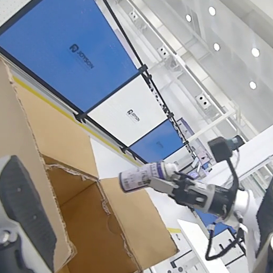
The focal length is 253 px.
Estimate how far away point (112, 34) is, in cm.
251.6
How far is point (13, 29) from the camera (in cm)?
207.5
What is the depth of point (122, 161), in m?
4.130
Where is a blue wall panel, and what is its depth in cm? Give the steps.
Position in the image: (67, 48)
Opposite edges: (32, 77), (107, 20)
Apparent span = sqrt((107 - 32)**2 + (77 - 20)**2) = 94 px
Actual span ~ 92.6 cm
Depth = focal length * actual span / apparent span = 253 * 92.6 / 94 = 249.2 cm
